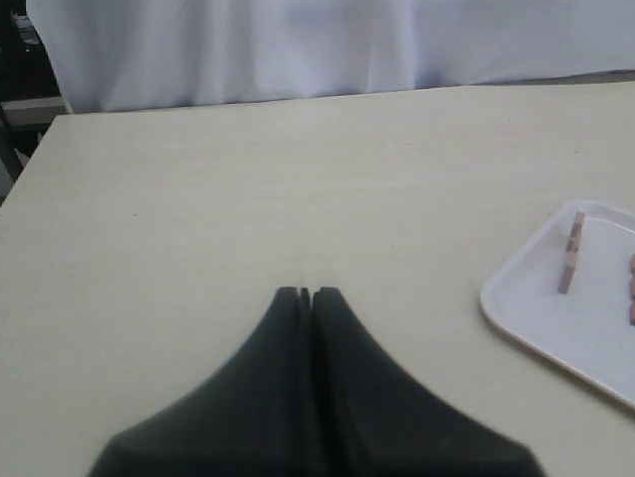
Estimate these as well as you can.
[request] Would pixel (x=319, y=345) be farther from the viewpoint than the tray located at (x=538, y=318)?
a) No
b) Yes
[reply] a) No
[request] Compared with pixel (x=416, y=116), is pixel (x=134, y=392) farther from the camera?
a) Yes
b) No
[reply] b) No
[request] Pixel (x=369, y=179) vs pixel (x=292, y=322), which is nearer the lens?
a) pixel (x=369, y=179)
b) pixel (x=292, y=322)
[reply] b) pixel (x=292, y=322)
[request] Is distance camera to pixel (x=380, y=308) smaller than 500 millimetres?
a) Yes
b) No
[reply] a) Yes
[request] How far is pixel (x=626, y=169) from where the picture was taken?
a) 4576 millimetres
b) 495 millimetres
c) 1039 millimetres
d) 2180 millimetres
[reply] b) 495 millimetres
